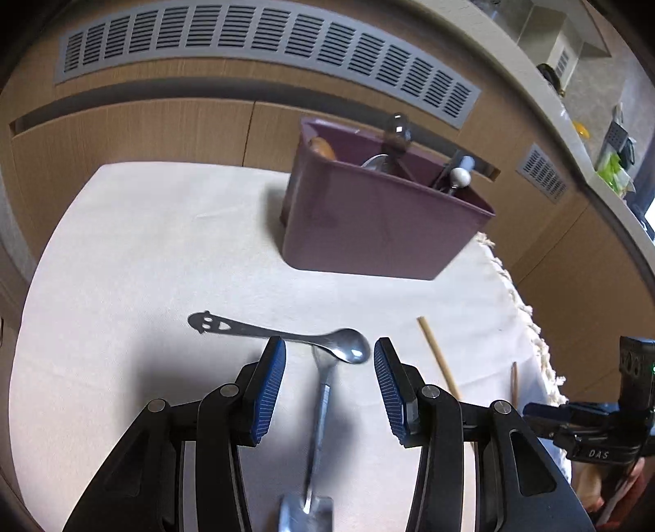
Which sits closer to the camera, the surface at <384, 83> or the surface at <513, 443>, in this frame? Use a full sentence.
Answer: In the comparison between the surface at <384, 83> and the surface at <513, 443>, the closer to the camera is the surface at <513, 443>.
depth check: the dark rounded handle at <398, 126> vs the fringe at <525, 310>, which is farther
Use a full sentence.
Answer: Comparing how far the dark rounded handle at <398, 126> and the fringe at <525, 310> are from the camera, the farther is the fringe.
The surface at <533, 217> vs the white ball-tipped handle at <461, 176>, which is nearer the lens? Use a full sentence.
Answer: In the comparison between the surface at <533, 217> and the white ball-tipped handle at <461, 176>, the closer to the camera is the white ball-tipped handle at <461, 176>.
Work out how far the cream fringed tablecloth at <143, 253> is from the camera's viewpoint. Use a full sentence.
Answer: From where the picture was taken, the cream fringed tablecloth at <143, 253> is about 17.2 centimeters away.
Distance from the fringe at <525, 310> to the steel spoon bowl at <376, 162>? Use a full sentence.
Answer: The direct distance between the steel spoon bowl at <376, 162> and the fringe at <525, 310> works out to 30.9 centimeters.
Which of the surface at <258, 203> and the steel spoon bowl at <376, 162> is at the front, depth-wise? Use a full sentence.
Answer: Of the surface at <258, 203> and the steel spoon bowl at <376, 162>, the lower depth value goes to the steel spoon bowl at <376, 162>.
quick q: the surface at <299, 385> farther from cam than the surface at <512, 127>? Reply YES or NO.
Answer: NO.
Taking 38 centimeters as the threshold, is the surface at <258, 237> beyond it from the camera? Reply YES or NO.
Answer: NO.
